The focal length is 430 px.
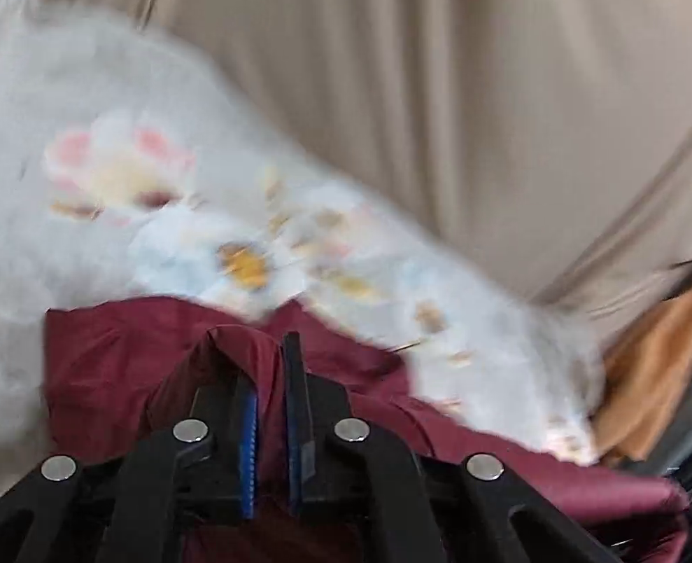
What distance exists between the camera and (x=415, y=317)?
646 mm

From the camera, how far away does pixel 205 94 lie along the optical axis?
1.802ft

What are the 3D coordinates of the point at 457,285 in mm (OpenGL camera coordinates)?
(216, -10, -810)

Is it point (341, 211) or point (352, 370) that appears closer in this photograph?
point (352, 370)

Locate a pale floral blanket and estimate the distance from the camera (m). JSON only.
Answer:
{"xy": [7, 172], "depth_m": 0.312}

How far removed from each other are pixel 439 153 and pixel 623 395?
29.77 inches

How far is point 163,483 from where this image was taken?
61mm

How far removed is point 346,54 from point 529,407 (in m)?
0.693

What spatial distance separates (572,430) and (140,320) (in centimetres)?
89.7

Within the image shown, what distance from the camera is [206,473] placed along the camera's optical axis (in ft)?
0.232

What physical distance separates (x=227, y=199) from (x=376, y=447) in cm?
49.6

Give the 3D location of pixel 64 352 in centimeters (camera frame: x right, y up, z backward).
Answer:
(-18.5, -5.3, -24.2)

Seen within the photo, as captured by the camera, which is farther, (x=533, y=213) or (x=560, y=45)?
(x=533, y=213)

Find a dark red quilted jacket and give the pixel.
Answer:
(105, 361)

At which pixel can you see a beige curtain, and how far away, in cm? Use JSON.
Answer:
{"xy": [413, 25], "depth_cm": 51.2}

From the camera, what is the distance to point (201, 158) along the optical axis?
1.753 feet

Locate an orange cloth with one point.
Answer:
(658,361)

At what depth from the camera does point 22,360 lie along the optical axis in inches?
9.16

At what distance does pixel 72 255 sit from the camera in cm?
32.3

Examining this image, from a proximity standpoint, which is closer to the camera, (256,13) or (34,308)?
(34,308)

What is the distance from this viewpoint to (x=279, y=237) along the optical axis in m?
0.545
